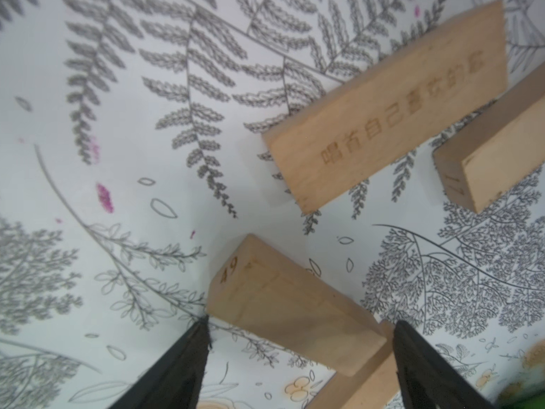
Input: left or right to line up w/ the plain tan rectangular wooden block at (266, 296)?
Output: Left.
